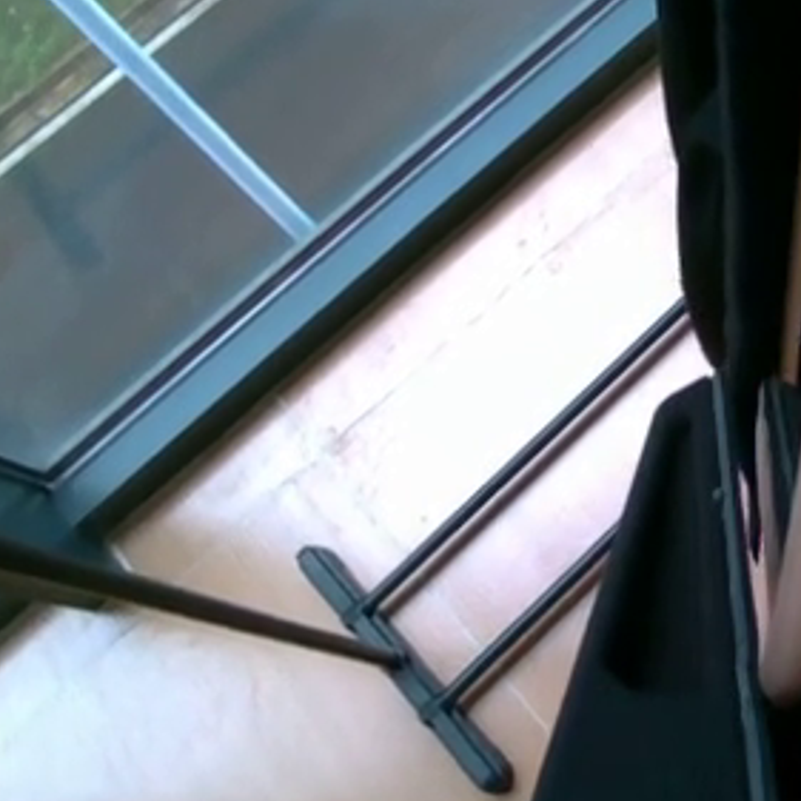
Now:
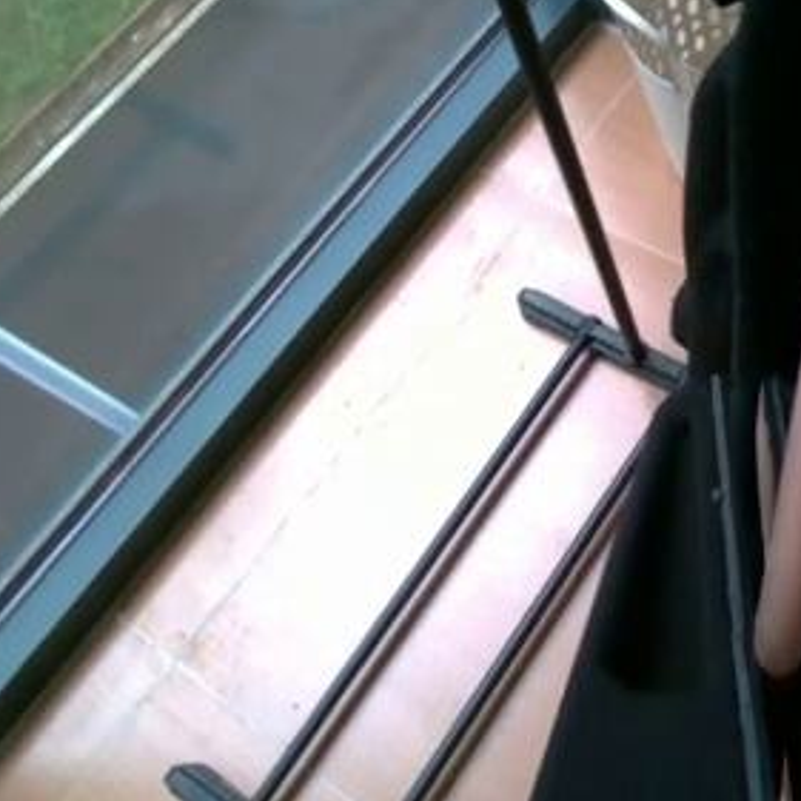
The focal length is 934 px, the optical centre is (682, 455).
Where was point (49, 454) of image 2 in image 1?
[234, 241]
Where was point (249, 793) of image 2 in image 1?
[368, 587]
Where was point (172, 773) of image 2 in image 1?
[304, 552]
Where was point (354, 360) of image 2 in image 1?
[537, 200]
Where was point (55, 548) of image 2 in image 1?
[234, 323]
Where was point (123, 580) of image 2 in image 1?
[289, 366]
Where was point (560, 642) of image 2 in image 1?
hidden
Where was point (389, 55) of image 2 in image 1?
out of view
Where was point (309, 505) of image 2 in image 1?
[469, 333]
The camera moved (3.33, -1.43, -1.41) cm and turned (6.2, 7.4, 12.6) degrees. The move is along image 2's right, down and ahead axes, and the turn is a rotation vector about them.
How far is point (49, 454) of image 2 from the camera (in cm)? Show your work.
Match in image 1: (234, 241)
Lens distortion: too large to triangulate
Depth by eye ~ 110.0 cm
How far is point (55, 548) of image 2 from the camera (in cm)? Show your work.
Match in image 1: (234, 323)
Lens distortion: too large to triangulate
Depth by eye ~ 118.2 cm
